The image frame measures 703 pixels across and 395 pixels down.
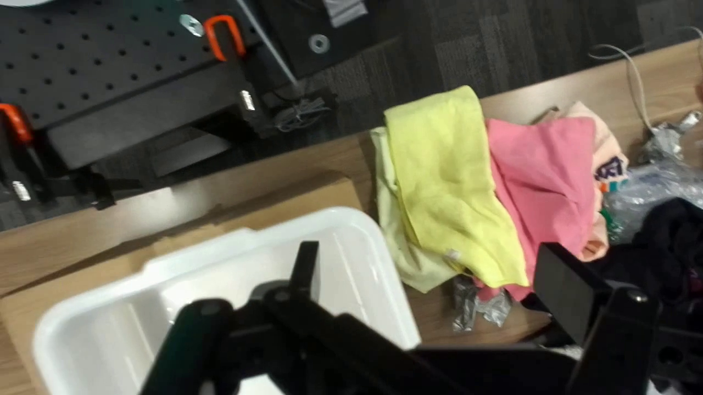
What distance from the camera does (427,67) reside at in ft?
4.604

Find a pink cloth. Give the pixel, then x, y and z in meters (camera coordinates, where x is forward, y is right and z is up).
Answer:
[544, 181], at (0.593, 0.280, 0.028)

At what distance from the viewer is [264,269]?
0.394m

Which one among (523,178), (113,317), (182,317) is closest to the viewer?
(182,317)

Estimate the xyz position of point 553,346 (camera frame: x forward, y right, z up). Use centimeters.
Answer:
(70.2, 34.8, -25.6)

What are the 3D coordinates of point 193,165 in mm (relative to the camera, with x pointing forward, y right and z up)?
(1355, -537, 115)

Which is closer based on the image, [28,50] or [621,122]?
[28,50]

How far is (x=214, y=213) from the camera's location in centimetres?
62.5

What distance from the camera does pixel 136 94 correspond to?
40.8 cm

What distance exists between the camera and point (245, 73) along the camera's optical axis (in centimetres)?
38.4

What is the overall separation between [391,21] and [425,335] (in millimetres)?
514

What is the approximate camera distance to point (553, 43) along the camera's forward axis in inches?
56.97

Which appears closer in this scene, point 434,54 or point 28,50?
point 28,50

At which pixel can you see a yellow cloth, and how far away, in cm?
(445, 165), 64.9 cm

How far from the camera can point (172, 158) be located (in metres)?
1.315

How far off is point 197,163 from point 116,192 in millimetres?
826

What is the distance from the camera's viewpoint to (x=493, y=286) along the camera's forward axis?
60.6cm

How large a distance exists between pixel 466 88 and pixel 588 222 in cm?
28.3

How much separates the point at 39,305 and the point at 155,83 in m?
0.237
